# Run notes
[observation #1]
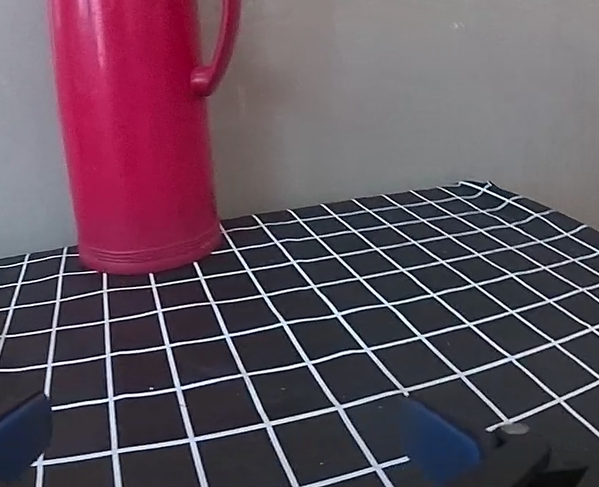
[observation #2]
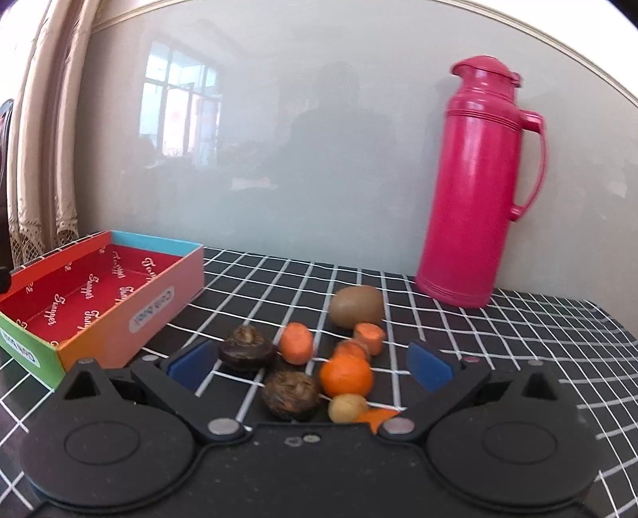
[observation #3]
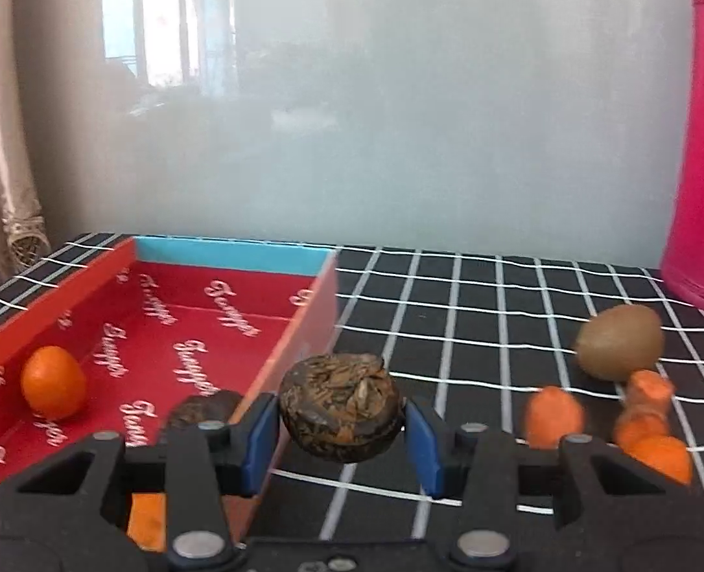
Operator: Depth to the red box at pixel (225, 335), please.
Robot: 332 millimeters.
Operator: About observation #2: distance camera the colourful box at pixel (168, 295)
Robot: 278 millimeters.
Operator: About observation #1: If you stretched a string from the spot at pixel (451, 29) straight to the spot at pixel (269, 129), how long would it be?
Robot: 267 millimeters.
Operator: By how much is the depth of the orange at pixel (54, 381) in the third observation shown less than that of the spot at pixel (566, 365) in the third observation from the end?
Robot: 68 millimeters.
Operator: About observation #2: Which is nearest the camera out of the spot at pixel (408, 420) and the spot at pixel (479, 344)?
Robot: The spot at pixel (408, 420).
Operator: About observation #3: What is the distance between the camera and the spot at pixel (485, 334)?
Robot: 336 millimeters.
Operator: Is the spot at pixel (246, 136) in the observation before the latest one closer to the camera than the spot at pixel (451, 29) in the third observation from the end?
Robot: Yes.
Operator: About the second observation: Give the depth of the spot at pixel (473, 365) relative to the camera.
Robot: 79 millimeters.
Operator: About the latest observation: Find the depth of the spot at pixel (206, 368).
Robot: 297 millimeters.
